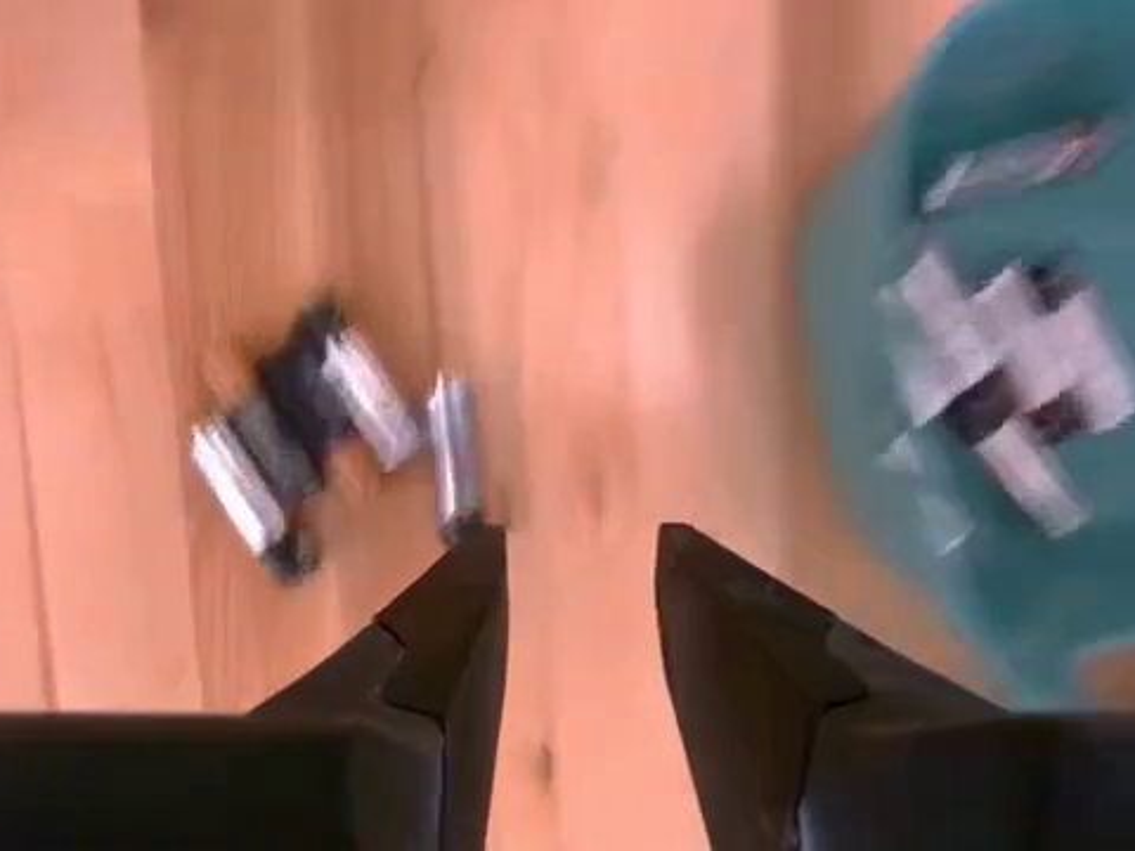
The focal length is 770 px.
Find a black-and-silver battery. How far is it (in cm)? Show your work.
Position in the image: (284, 544)
Edges: (194, 426), (306, 576)
Size in the image = sqrt((306 - 194)^2 + (576 - 426)^2) = 187 px
Actual size ≈ 5.1 cm
Depth = focal length * actual size / size in the image = 770 * 5.1 / 187 = 21.0 cm
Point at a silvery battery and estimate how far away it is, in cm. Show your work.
Position in the image: (1051, 154)
Edges: (930, 190), (1110, 138)
Size in the image = sqrt((1110 - 930)^2 + (190 - 138)^2) = 187 px
Actual size ≈ 5.1 cm
Depth = focal length * actual size / size in the image = 770 * 5.1 / 187 = 21.0 cm
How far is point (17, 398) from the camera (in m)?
0.218
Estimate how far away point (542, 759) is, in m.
0.229
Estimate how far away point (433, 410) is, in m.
0.210
